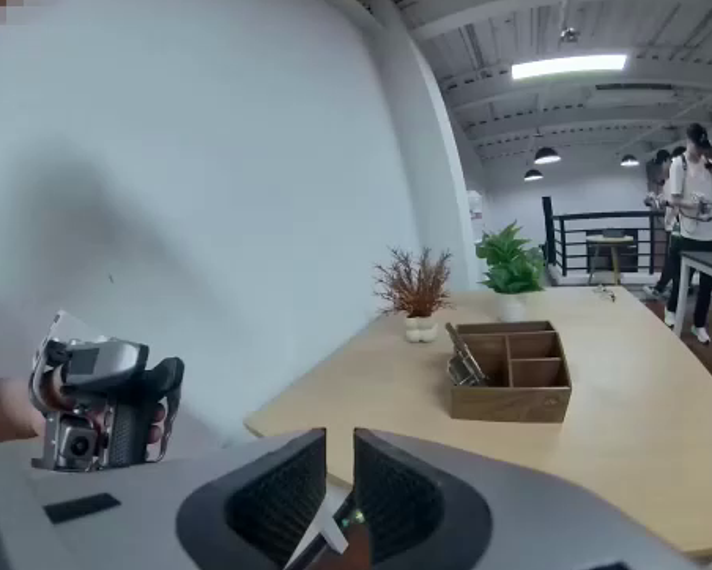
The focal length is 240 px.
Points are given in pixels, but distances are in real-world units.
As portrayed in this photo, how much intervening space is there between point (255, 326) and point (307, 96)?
0.841 m

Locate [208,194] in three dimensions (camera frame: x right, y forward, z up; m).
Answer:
(-0.329, 0.476, 0.213)

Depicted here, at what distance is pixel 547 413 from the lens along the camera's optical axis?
0.284 m

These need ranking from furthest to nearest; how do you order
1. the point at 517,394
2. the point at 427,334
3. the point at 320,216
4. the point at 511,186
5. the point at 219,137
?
the point at 511,186, the point at 320,216, the point at 427,334, the point at 219,137, the point at 517,394

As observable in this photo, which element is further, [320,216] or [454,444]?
[320,216]

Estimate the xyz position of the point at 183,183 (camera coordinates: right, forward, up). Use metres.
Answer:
(-0.364, 0.429, 0.229)

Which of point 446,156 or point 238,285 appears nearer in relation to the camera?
point 238,285

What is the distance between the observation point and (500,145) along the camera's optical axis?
157.24 inches

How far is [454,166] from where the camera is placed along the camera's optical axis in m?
1.476

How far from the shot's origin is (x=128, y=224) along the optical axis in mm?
335

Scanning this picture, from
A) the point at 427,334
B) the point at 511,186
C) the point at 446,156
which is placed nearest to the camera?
the point at 427,334

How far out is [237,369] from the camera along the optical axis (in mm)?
490

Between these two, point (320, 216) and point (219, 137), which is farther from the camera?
point (320, 216)

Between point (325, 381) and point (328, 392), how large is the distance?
0.052m

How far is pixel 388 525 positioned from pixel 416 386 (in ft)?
1.477

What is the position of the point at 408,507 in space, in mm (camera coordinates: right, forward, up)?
(19, 59, -74)

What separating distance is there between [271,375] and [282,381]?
0.042 metres

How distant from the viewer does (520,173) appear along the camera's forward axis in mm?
4021

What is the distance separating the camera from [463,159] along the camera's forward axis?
131.89 inches

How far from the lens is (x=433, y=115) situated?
133.2 cm

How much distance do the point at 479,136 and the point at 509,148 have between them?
744 millimetres

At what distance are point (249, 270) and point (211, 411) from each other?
341mm

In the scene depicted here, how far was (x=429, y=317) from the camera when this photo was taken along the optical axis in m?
0.656
